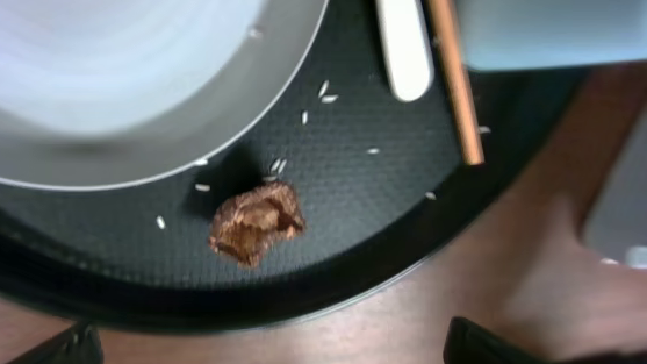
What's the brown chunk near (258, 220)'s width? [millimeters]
approx. 28 millimeters
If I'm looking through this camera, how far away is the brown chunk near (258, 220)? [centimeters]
approx. 17 centimeters
